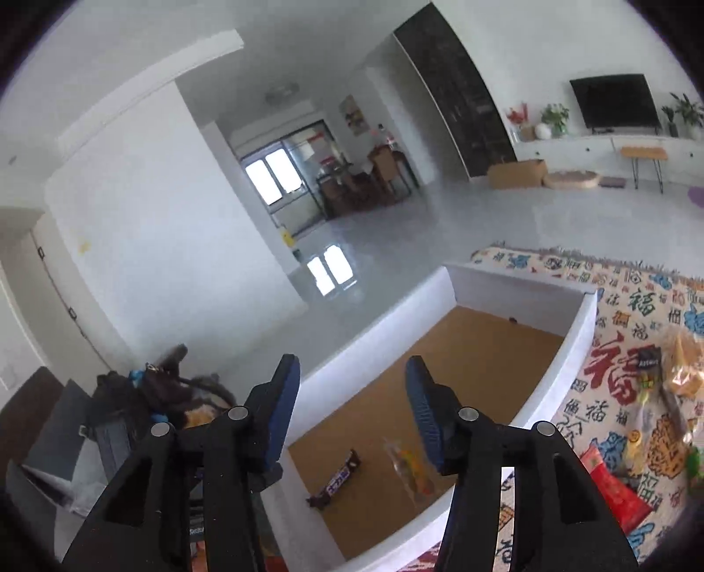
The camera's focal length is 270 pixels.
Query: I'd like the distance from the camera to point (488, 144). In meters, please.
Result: Roughly 2.5 m.
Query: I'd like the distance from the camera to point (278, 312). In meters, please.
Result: Roughly 2.1 m.
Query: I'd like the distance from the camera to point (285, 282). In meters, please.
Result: Roughly 2.1 m.
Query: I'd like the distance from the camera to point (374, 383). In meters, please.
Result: Roughly 0.5 m.
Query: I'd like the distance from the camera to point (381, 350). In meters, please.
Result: Roughly 0.5 m.
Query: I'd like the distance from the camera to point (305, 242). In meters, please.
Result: Roughly 4.5 m.
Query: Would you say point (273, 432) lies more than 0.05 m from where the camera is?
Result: yes
